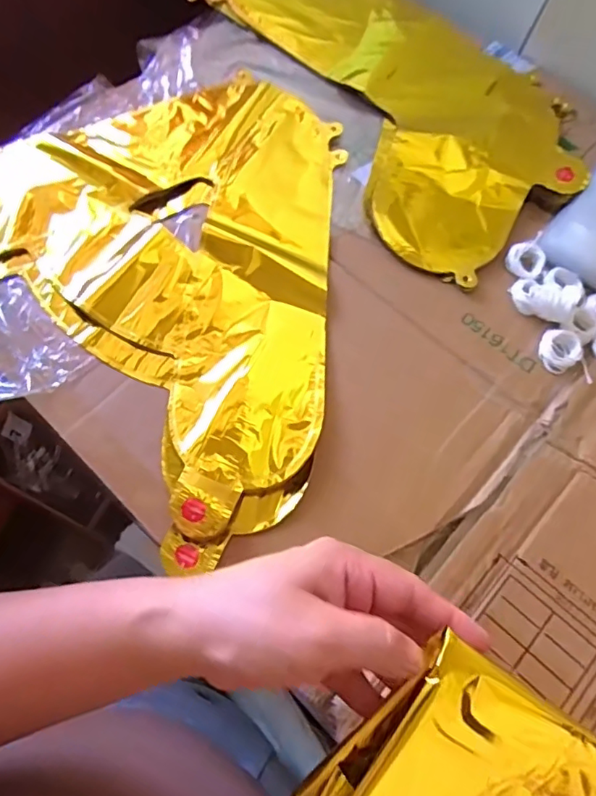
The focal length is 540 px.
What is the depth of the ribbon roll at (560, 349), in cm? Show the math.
Opposite edges: (537, 352), (583, 352)
Physical size ~ 3.5 cm
Size in the image = 583 - 537 = 46 px
Distance from the camera = focal length * physical size / size in the image = 540 * 3.5 / 46 = 41.1 cm
